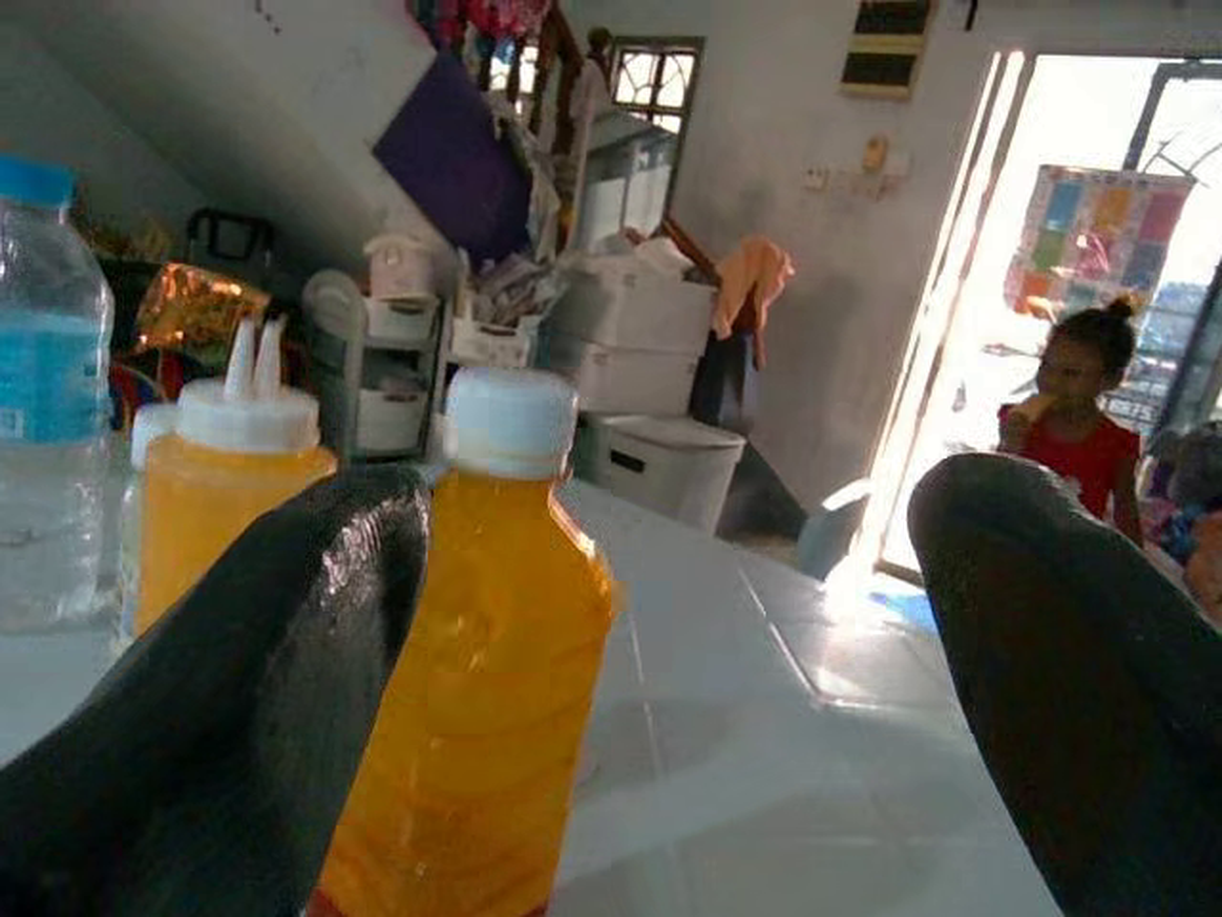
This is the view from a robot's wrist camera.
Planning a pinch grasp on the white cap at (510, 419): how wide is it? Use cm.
2.7 centimetres

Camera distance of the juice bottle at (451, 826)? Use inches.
6.6 inches

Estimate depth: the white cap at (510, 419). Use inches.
6.3 inches

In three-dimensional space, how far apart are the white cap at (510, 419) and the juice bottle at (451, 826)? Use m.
0.089 metres

